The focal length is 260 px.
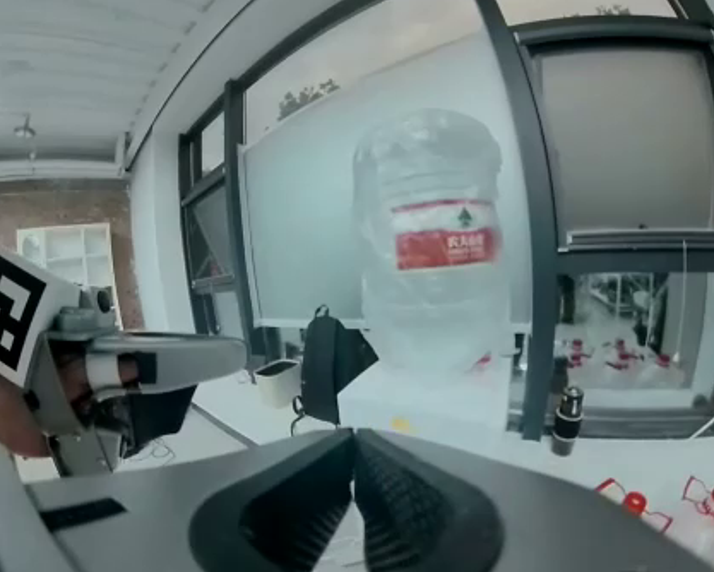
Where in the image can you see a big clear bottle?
(432, 264)

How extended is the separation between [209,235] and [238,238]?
556mm

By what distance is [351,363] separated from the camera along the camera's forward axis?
109.6 centimetres

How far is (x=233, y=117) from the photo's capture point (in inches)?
61.61

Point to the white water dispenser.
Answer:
(451,389)

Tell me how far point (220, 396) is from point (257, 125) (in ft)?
6.07

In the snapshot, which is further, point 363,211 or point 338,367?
point 338,367

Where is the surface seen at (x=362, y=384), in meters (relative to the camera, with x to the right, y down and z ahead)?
(0.010, 0.191, 0.478)

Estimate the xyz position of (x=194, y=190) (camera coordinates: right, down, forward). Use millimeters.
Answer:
(-1366, -814, 1919)

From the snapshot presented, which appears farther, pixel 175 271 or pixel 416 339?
pixel 175 271

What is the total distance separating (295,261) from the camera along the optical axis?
56.92 inches

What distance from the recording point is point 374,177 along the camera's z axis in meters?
0.39

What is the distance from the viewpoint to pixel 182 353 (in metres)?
0.14

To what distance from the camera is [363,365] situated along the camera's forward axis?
114.8 centimetres

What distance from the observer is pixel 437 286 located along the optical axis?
0.37m

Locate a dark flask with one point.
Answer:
(569, 418)

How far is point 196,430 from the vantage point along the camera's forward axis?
160.3 centimetres

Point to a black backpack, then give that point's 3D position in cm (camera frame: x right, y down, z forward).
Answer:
(329, 353), at (-12.0, 29.5, 109.7)

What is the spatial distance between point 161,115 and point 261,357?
2.23 m

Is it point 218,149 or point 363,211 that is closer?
point 363,211

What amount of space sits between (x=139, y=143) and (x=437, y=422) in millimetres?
3375
